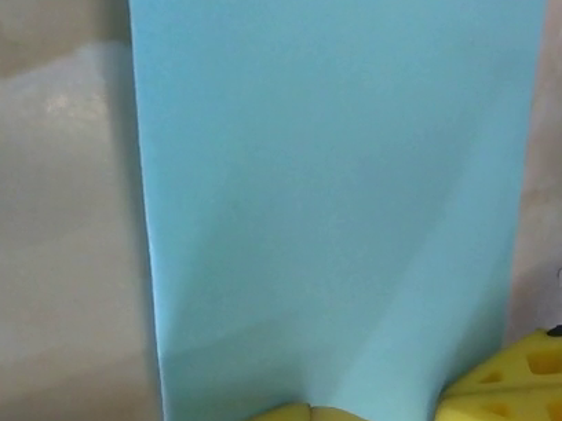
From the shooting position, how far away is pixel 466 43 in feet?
0.334

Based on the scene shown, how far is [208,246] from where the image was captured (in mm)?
72

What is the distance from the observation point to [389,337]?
10.5 centimetres

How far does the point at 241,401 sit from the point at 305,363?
0.013 m

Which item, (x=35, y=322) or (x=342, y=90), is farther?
(x=342, y=90)

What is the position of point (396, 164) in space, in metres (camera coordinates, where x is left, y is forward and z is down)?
(-0.020, 0.095, -0.008)

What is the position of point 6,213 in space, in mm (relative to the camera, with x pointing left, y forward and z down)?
(28, 56, 0)

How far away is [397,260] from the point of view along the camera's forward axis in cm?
10.1

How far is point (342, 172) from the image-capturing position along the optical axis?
87 millimetres

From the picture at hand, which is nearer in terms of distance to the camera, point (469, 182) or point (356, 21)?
point (356, 21)

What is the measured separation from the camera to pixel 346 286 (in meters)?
0.093

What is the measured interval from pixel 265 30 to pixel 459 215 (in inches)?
2.44

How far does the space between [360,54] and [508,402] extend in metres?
0.079

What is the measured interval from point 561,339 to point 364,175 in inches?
3.05

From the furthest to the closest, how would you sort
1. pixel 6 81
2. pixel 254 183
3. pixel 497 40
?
1. pixel 497 40
2. pixel 254 183
3. pixel 6 81

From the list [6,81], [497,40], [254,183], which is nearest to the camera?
[6,81]

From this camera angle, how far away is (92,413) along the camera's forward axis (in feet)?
0.218

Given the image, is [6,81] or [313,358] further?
[313,358]

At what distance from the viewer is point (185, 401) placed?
0.246ft

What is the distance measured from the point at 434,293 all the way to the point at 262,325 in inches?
1.83

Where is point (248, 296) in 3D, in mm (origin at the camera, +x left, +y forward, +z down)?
(5, 79, 13)

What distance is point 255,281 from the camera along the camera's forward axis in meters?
0.079

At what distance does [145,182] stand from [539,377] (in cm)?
9.9
